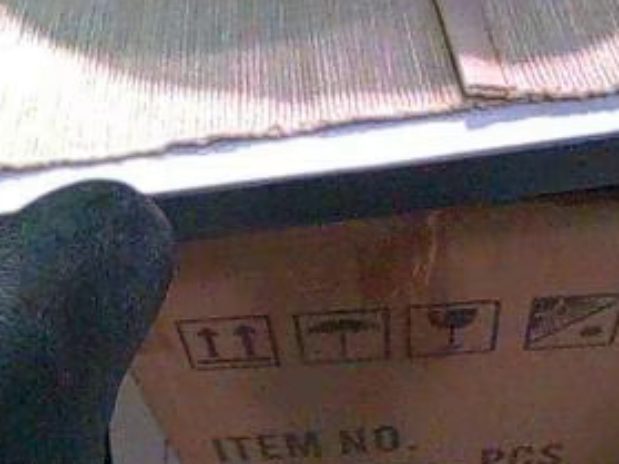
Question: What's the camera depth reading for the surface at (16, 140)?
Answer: 18.9 centimeters.

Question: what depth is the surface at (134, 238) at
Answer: 9.5 centimeters.

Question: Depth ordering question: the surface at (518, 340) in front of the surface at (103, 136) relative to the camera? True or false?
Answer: False.

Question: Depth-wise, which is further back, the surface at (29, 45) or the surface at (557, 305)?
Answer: The surface at (557, 305).

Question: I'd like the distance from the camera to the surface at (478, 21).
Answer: 19.1 centimeters.

